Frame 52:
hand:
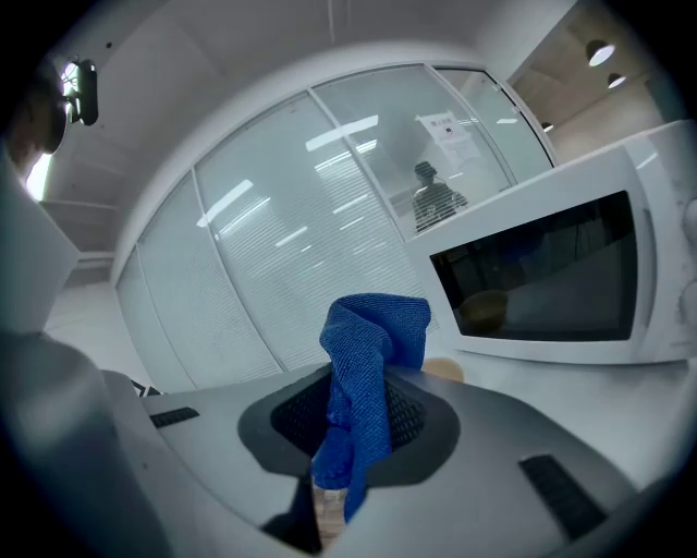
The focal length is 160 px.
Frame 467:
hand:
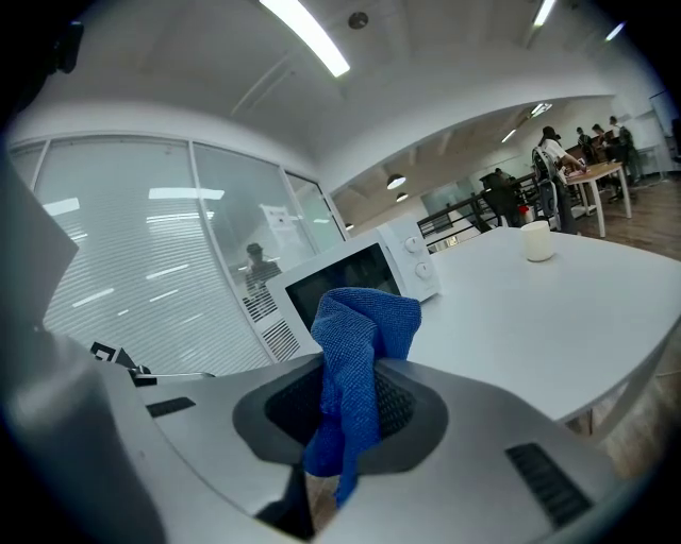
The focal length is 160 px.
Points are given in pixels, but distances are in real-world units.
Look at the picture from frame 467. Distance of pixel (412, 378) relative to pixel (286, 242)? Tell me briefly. Estimated: 151.5 cm.
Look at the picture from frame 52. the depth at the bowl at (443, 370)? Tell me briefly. About 24.6 cm from the camera.
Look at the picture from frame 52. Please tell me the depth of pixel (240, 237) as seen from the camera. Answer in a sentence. The camera is 89.4 cm from pixel (240, 237).
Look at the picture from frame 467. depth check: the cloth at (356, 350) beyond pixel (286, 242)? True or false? false
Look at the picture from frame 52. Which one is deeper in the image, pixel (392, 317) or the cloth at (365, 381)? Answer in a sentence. Pixel (392, 317) is deeper.
